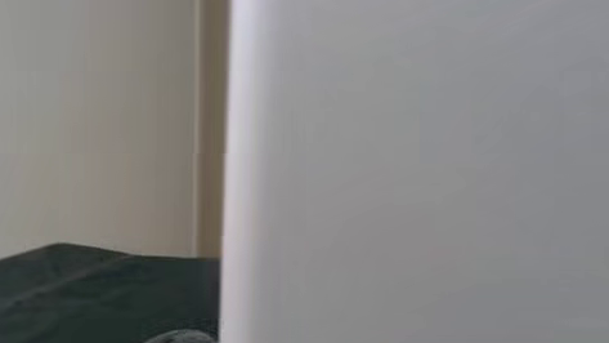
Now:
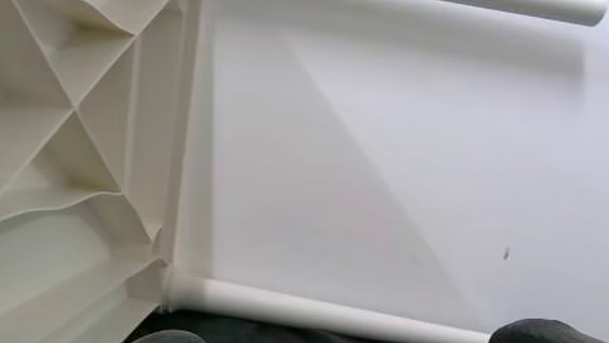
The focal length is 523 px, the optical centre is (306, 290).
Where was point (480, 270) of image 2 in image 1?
out of view
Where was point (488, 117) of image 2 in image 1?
out of view
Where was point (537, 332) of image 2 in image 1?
on the gripper
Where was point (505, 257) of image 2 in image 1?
out of view
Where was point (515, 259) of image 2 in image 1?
out of view
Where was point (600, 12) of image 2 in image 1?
out of view
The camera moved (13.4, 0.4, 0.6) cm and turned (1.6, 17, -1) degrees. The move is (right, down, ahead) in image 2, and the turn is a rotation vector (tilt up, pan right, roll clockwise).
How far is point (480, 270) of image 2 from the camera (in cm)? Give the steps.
Same point in image 1: out of view, so can't triangulate
Depth by eye ~ 56.1 cm
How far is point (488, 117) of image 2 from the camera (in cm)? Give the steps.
Same point in image 1: out of view, so can't triangulate
Depth by eye ~ 52.7 cm
